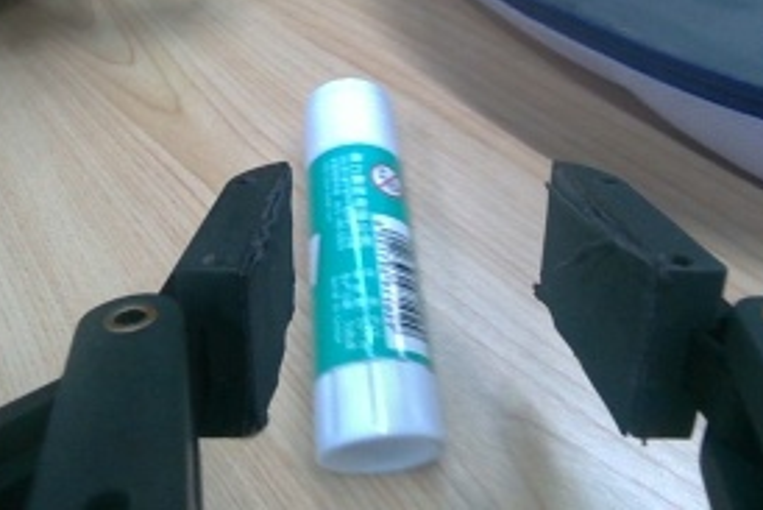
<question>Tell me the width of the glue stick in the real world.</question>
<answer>0.9 in</answer>
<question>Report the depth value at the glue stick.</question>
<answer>4.3 in</answer>
